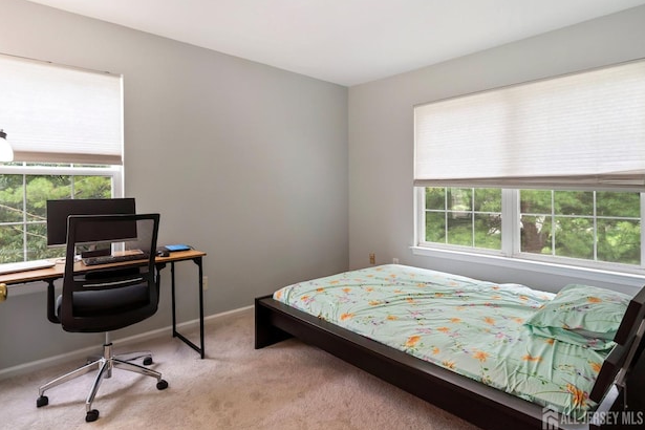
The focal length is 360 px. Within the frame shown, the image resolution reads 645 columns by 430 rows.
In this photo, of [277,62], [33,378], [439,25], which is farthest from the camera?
[277,62]

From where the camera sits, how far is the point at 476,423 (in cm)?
156

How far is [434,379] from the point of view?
1684mm

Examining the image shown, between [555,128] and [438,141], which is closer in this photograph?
[555,128]

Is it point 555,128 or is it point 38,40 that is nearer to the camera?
point 38,40

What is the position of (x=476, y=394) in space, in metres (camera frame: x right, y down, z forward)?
(0.66, 0.77, 1.54)

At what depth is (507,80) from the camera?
318 centimetres

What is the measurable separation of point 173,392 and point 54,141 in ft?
6.30

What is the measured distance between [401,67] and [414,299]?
247 centimetres

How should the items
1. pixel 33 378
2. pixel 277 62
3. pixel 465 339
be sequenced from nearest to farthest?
pixel 465 339
pixel 33 378
pixel 277 62

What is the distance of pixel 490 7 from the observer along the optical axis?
2.55m

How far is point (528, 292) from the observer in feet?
8.75

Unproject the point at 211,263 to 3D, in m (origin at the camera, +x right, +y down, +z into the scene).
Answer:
(-1.04, 0.46, 3.33)

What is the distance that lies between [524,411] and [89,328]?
2171 mm

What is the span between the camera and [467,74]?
3.44 meters

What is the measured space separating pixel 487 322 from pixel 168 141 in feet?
9.03

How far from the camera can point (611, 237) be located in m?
2.80

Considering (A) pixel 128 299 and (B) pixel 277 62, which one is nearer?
(A) pixel 128 299

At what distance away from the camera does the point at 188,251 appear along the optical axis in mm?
2804

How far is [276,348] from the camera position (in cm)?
277

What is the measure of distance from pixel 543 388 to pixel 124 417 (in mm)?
2067

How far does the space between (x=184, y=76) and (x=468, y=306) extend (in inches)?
115

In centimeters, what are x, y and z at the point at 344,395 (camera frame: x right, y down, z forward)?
(13, 108, 215)
